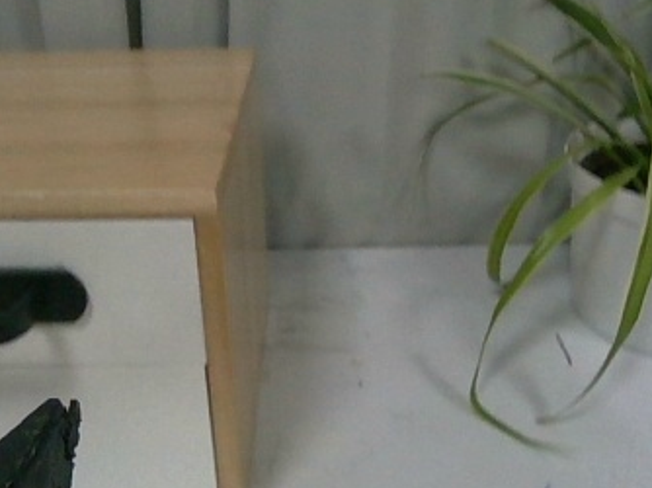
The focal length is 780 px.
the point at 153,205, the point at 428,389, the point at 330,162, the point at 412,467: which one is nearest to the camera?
the point at 153,205

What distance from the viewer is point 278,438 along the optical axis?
0.511 m

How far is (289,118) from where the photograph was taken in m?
0.658

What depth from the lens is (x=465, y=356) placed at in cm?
59.3

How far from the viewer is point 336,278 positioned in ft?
2.271

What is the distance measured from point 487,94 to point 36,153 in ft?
1.324

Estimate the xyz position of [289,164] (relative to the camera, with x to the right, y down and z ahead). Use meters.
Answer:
(-0.032, -0.070, 0.682)

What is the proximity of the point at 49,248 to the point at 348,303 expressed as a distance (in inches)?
13.63

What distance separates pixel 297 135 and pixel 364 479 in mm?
306

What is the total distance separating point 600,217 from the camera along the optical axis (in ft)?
1.869

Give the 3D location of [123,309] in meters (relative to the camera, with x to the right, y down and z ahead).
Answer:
(-0.094, 0.030, 0.360)

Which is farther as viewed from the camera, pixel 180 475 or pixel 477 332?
pixel 477 332

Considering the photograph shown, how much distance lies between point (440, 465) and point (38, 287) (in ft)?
0.899

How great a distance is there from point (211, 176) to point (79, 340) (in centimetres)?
10.3

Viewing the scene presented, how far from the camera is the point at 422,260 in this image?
720mm

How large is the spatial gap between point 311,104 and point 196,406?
0.334 m

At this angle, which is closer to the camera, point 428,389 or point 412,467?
point 412,467

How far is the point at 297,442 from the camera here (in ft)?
1.664

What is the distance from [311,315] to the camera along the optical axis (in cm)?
64.1

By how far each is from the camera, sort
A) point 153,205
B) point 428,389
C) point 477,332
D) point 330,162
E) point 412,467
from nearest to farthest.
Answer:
point 153,205 → point 412,467 → point 428,389 → point 477,332 → point 330,162

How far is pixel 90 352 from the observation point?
37.2 cm

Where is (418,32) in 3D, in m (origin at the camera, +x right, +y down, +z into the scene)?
(0.074, -0.171, 0.625)

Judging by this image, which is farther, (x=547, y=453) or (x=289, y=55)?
(x=289, y=55)
